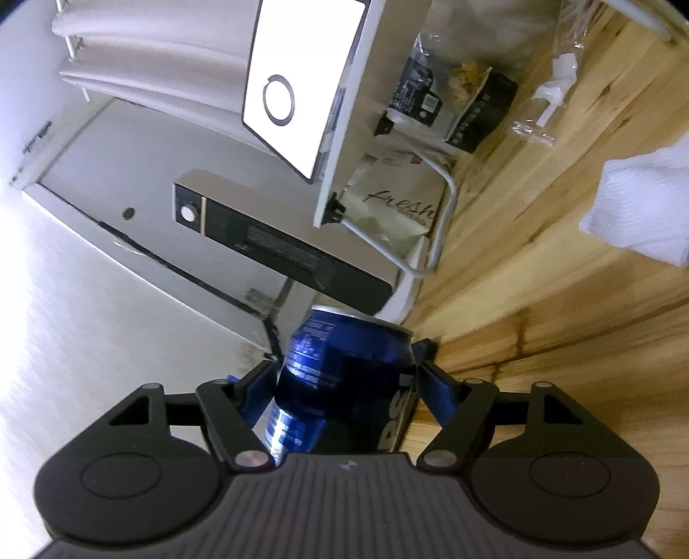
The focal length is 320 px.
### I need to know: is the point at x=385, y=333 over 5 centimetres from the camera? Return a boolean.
true

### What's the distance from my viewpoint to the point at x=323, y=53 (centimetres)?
25.3 centimetres

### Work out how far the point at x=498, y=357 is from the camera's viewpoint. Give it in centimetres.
22.6 centimetres

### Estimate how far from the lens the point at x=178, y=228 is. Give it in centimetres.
78.6 centimetres

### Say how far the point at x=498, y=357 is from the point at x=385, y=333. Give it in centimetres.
15.2 centimetres

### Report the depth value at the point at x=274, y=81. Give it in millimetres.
320 millimetres

